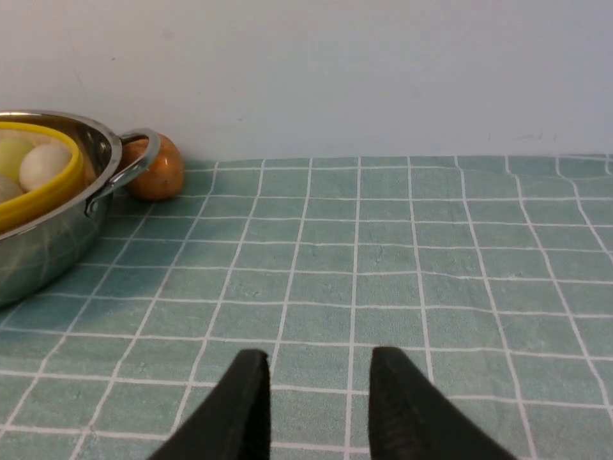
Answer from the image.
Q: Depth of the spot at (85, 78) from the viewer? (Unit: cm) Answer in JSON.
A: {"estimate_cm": 57.3}
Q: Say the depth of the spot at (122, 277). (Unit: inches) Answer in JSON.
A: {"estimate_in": 17.1}
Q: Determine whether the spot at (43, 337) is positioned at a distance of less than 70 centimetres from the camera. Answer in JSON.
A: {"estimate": true}
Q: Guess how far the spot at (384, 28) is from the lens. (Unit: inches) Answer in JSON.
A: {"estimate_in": 20.2}
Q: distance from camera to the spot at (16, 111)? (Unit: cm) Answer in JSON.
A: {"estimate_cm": 54.2}
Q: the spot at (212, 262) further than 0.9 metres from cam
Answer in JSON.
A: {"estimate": false}
